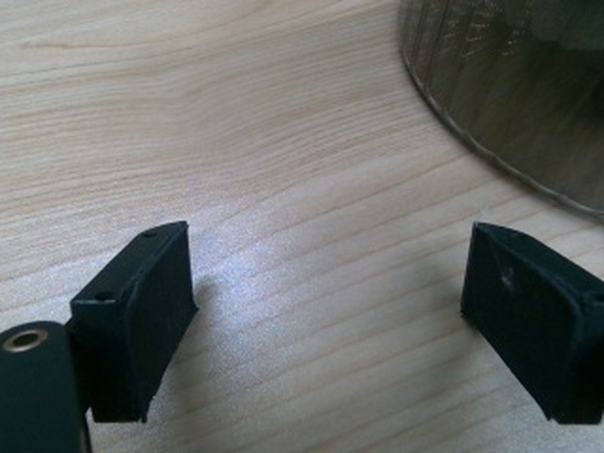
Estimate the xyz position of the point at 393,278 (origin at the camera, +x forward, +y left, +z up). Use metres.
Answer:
(0.112, -0.025, -0.014)

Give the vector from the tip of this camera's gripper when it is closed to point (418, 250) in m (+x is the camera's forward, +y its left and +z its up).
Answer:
(0.002, -0.027, 0.001)

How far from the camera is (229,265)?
11.2 centimetres

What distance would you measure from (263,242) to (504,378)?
0.070 metres

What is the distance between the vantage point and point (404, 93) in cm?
14.2

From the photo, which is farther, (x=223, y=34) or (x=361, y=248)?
(x=223, y=34)

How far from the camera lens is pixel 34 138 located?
12.8 centimetres

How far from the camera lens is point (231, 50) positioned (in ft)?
0.487

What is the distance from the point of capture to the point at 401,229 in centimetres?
11.8

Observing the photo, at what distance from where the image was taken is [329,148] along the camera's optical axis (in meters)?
0.130

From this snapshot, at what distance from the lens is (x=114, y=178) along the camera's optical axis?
123 mm

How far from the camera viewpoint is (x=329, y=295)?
0.109 meters

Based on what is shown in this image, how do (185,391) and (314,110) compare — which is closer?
(185,391)

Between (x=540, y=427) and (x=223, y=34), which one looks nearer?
(x=540, y=427)

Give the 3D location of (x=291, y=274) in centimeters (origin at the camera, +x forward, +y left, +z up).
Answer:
(11.1, 0.3, -1.3)

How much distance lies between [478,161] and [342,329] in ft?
0.229

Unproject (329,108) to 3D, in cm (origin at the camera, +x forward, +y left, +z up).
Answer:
(13.7, -0.9, 3.9)

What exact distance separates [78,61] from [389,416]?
0.153m

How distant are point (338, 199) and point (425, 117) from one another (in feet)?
0.143

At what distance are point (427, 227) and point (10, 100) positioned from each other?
0.143m

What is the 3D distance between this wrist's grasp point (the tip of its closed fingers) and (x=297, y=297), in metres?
0.014

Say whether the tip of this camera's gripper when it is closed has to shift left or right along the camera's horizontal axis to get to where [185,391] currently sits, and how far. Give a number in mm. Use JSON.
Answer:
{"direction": "left", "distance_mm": 33}

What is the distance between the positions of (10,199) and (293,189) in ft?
0.278

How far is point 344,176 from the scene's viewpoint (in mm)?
126

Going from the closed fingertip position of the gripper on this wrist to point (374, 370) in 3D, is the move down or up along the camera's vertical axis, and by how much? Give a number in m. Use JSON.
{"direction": "down", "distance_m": 0.028}
